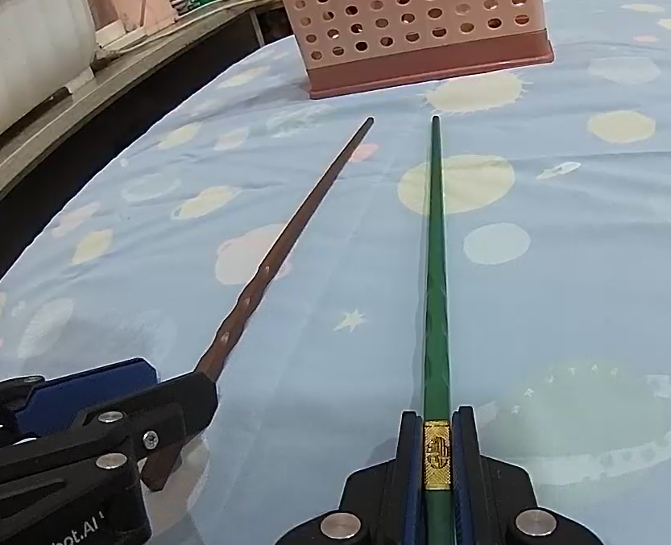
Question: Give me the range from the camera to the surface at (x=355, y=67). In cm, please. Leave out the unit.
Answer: 34.7

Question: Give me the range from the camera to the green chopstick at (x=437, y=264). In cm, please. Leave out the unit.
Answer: 17.4

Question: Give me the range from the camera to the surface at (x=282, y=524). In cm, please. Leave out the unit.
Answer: 12.1

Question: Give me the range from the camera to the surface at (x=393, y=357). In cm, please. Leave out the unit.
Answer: 15.2

